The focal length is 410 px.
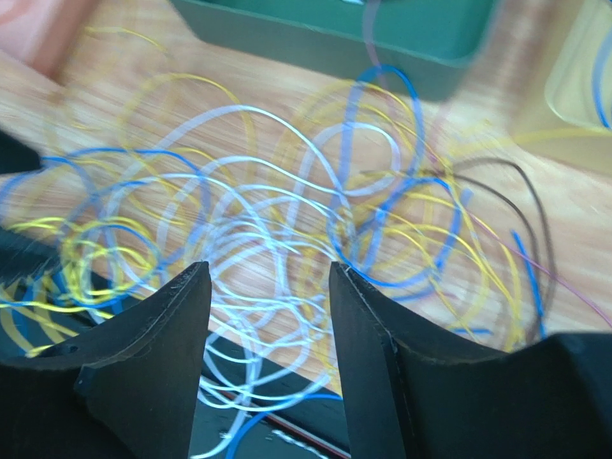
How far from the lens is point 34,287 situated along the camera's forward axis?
30.5cm

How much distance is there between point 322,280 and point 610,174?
18.5cm

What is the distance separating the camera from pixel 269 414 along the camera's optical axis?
27.6 cm

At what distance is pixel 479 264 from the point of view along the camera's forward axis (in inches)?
10.60

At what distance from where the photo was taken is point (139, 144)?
31.2cm

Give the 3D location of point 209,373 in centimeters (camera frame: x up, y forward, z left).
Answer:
(-10.1, 28.3, 6.8)

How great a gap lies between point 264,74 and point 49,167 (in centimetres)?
19.3

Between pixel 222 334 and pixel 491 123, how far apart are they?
0.230m

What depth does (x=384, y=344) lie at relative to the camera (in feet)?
0.261

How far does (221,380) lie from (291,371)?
1.96 inches

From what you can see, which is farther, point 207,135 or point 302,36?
point 207,135

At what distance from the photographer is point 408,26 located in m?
0.291

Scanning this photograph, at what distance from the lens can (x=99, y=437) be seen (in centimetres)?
5.9

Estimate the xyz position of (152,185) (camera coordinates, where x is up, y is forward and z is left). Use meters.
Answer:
(0.033, 0.306, 0.118)

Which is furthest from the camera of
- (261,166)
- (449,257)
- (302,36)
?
(261,166)

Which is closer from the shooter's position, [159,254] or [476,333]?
[476,333]

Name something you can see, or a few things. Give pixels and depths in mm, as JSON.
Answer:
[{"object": "green tray", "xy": [327, 43], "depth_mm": 250}]

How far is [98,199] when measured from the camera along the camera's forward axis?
12.23 inches
